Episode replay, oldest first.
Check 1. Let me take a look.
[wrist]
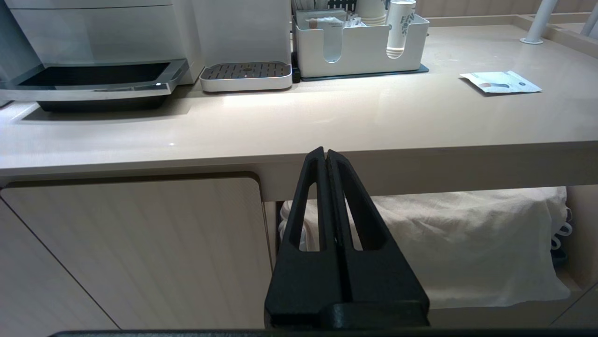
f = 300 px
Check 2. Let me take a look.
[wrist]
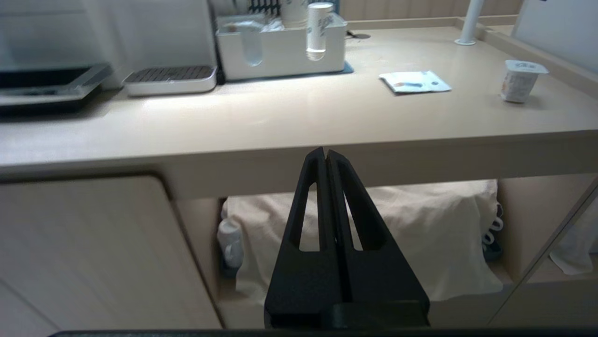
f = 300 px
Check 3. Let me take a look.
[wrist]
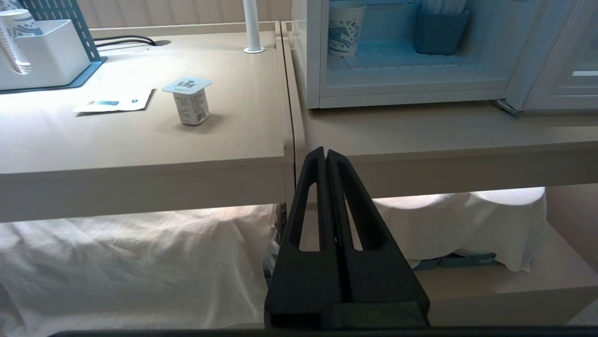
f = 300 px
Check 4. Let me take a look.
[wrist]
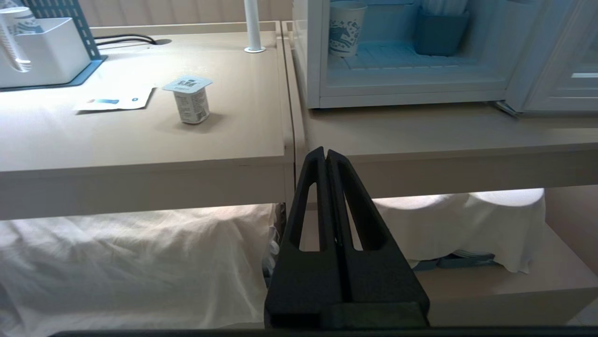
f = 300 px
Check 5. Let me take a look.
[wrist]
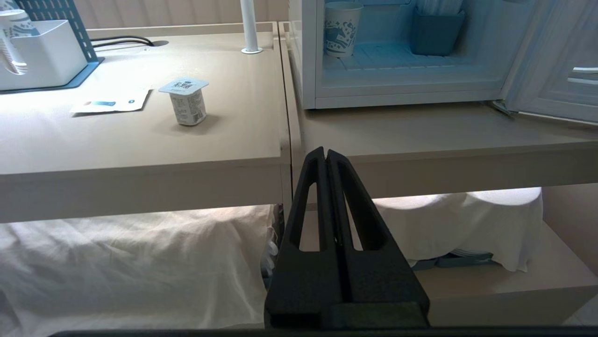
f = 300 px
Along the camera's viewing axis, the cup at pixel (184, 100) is 49 cm out.
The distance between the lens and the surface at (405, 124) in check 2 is 53 cm.
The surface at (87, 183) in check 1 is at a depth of 48 cm.
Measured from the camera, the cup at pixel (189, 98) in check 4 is 49 cm away.
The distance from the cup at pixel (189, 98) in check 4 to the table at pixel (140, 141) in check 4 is 10 cm.
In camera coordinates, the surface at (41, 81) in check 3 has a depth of 64 cm.
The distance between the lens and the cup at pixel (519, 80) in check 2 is 56 cm.
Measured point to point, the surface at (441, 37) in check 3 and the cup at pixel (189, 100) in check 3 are 48 cm apart.
